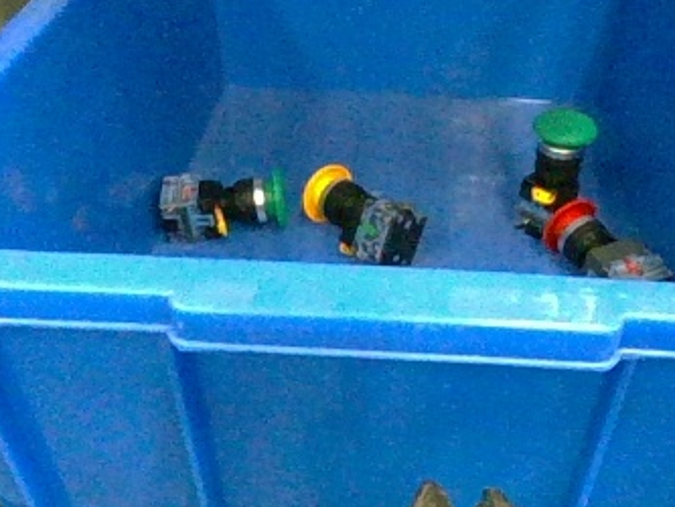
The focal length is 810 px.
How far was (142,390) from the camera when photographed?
0.853 feet

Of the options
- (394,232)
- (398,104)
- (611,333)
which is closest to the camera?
(611,333)

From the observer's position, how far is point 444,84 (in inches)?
26.97

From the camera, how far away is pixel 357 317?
20.9 centimetres

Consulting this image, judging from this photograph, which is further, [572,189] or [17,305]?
[572,189]

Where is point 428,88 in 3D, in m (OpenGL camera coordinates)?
(0.077, 0.137, -0.689)

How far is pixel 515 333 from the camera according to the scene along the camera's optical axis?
207 mm

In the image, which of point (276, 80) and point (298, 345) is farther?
point (276, 80)

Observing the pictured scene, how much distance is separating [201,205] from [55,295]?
0.293 m

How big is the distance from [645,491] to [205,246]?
32.9 cm

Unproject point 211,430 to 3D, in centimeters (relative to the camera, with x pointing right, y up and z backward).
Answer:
(-4.2, -6.0, -27.1)

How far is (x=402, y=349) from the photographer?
212 millimetres

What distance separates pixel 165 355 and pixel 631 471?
158 mm

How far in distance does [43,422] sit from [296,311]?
0.398 ft

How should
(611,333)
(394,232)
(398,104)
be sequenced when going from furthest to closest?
1. (398,104)
2. (394,232)
3. (611,333)

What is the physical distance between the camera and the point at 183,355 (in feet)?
0.798

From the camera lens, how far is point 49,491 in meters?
0.305

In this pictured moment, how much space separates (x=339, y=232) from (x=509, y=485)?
0.277 meters

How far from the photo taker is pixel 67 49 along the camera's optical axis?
389 millimetres

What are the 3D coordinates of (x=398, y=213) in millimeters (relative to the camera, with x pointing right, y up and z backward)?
(37, 23, -487)

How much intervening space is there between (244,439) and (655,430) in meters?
0.135

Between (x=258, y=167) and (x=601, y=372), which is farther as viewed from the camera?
(x=258, y=167)

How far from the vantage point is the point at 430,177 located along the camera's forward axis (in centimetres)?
58.8
